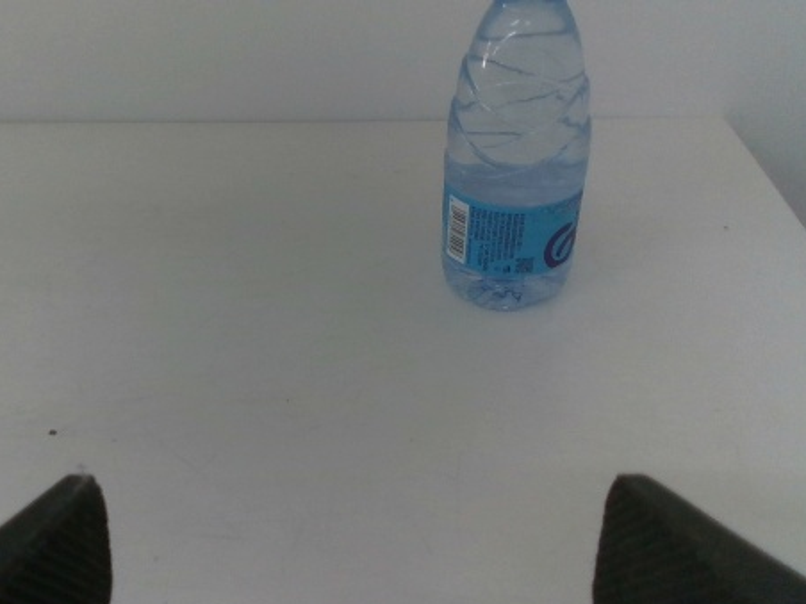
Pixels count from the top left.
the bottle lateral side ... right
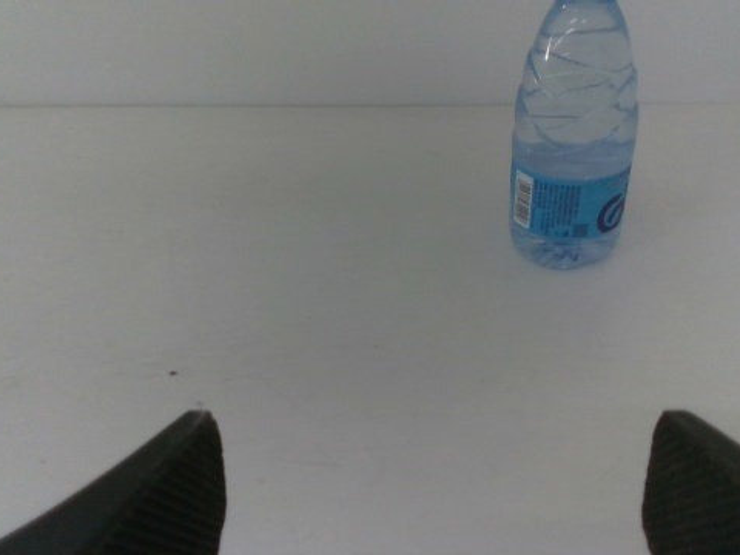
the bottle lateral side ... right
